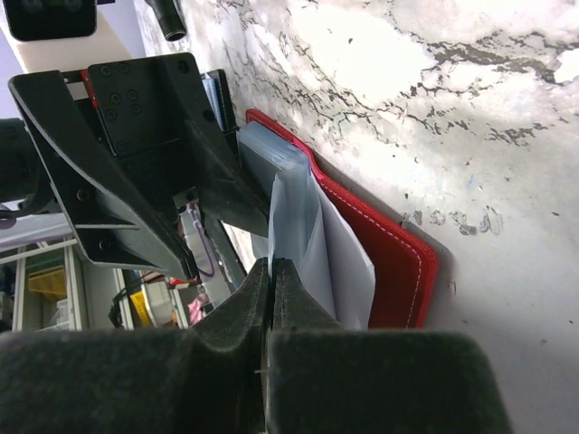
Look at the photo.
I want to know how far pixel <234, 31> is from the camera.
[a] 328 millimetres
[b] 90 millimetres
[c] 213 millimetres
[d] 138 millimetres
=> c
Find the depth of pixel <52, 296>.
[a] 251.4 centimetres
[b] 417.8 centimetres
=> a
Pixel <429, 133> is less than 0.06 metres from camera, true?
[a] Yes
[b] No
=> b
